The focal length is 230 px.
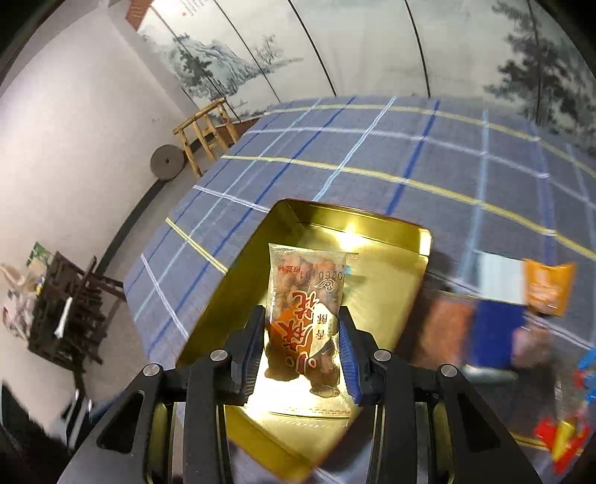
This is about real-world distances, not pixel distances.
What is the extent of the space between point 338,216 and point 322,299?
0.138 meters

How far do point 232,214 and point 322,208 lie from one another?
0.195 metres

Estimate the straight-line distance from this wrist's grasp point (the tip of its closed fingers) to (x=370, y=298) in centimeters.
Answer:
10.4

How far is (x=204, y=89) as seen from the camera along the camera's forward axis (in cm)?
142.9

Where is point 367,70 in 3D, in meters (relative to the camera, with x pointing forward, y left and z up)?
(0.753, -0.308, 0.816)

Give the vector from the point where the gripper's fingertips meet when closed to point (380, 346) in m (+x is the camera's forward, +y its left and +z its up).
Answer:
(0.051, -0.071, -0.046)

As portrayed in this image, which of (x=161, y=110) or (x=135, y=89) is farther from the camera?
(x=161, y=110)

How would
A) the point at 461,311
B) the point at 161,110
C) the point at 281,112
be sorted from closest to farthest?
the point at 461,311, the point at 281,112, the point at 161,110

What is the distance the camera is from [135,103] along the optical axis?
5.932ft

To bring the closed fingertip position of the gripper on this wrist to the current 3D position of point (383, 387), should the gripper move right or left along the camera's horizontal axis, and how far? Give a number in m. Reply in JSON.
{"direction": "right", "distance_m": 0.027}

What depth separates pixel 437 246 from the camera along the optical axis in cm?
20.4

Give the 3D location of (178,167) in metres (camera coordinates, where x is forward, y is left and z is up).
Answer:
(2.583, 1.586, 1.116)

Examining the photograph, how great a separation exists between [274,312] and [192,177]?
264.1cm

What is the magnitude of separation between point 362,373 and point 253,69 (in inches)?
63.59

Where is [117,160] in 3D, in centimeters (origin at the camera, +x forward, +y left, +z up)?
(199.9, 222.7, 112.9)

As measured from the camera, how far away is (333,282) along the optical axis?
117 mm

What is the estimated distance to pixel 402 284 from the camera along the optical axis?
0.200 meters

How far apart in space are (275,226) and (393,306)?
0.156m

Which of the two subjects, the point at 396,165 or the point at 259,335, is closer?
the point at 259,335

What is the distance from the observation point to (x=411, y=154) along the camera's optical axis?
0.935 ft

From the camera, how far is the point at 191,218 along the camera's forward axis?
43.2cm

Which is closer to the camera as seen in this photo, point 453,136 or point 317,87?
point 453,136

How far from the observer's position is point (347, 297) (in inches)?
8.55

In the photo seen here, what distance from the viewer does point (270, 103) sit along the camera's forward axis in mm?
1332

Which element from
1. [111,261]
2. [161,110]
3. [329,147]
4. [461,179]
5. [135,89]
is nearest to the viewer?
[461,179]

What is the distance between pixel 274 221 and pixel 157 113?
307.6cm

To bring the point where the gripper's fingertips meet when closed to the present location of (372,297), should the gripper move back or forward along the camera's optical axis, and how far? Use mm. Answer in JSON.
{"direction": "forward", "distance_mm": 78}
